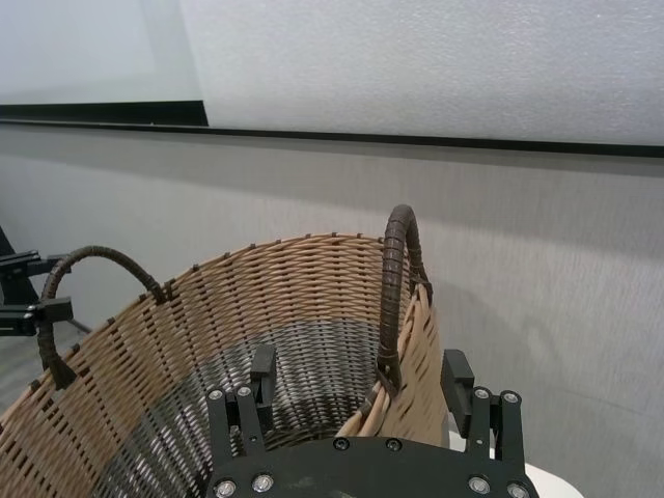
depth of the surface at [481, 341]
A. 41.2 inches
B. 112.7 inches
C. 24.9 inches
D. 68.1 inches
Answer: C.
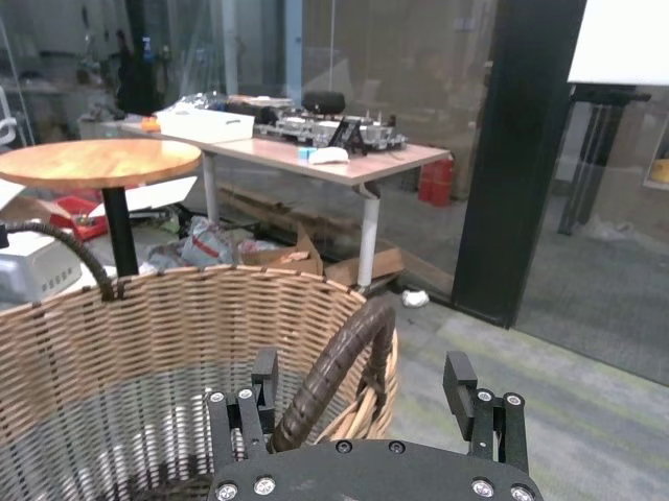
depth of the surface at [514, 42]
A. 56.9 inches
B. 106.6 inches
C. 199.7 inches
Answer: A.
